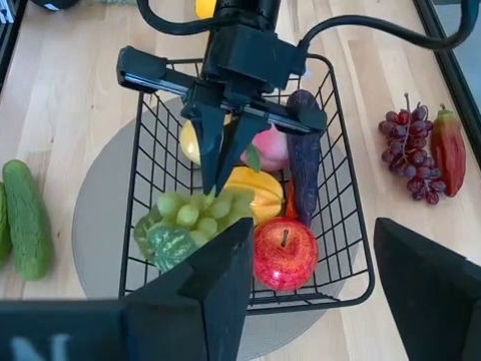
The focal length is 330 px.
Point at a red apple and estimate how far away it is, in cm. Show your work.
Location: (284, 252)
Opposite edges: (285, 217), (285, 291)
Size in the image = 291 − 217 = 74 px
Real size ≈ 7.8 cm
Distance from the camera = focal length × real size / size in the image = 330 × 7.8 / 74 = 34.8 cm
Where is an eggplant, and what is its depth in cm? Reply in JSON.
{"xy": [301, 150], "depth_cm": 38.5}
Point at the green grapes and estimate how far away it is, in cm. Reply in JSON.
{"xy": [190, 212], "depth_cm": 26.1}
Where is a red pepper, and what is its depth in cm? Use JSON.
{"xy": [449, 150], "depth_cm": 45.6}
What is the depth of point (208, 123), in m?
0.263
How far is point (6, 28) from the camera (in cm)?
55.9
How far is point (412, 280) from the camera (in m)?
0.079
